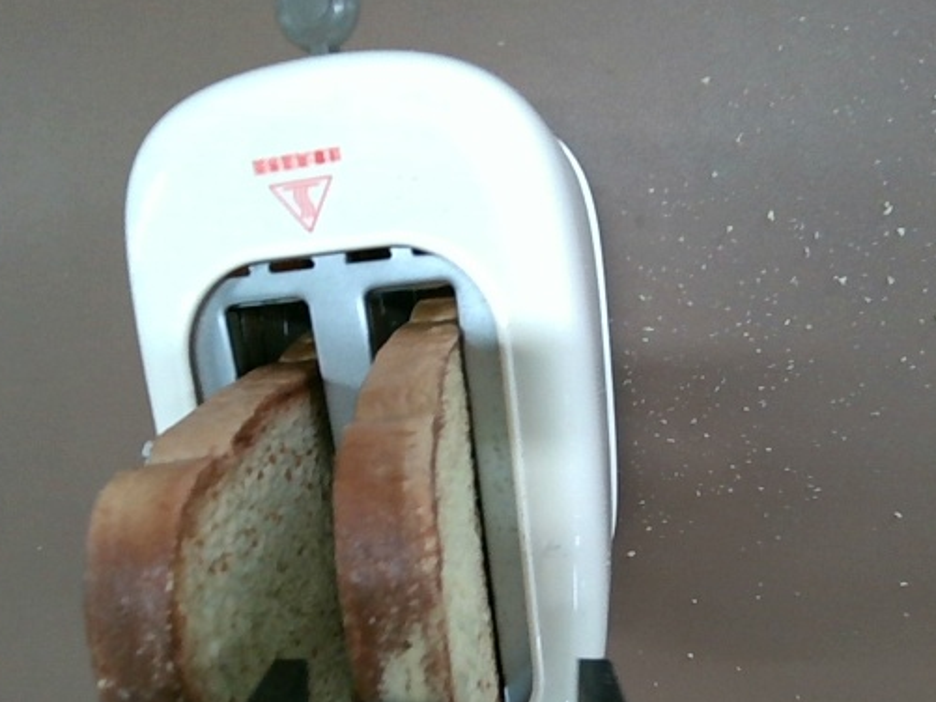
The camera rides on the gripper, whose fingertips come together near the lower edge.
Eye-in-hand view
required gripper move to reach the slice located at (408, 521) (cm; count right and up and forward as positive)	-0.4, 4.7, -3.0
